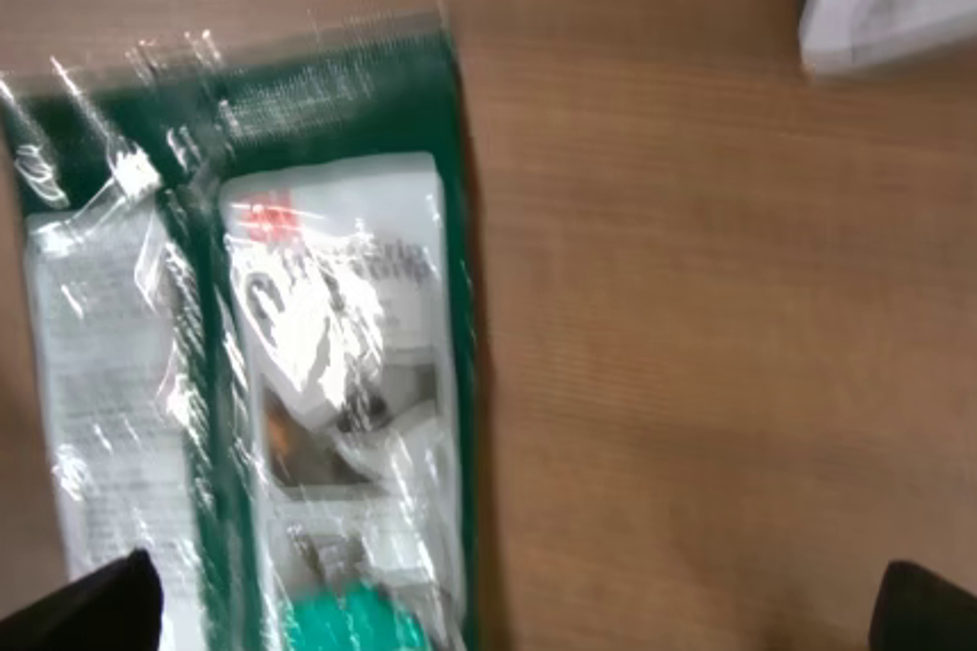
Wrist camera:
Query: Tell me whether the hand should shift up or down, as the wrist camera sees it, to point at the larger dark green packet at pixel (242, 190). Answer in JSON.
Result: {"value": "up"}
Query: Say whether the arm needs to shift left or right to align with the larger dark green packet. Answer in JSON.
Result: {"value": "left"}
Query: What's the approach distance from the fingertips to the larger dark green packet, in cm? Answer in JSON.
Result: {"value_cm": 13.2}
